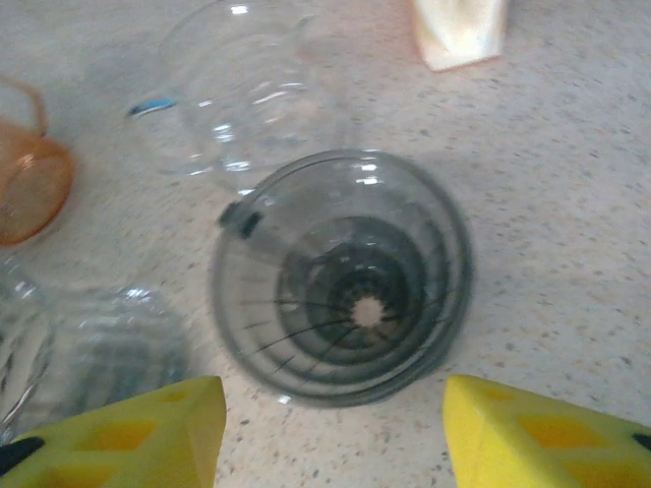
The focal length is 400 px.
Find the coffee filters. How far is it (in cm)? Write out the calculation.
Pixel: (458, 31)
Edges: (414, 36), (505, 36)
Apparent span = 505 - 414 = 91 px
Physical span ≈ 6.0 cm
Distance from the camera = focal length · physical span / apparent span = 400 · 6.0 / 91 = 26.4 cm
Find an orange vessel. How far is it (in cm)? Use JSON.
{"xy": [31, 184], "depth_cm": 35.6}
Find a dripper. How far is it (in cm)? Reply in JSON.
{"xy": [346, 276], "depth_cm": 21.9}
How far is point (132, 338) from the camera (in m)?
0.266
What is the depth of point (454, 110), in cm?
26.3
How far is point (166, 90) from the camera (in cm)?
35.6
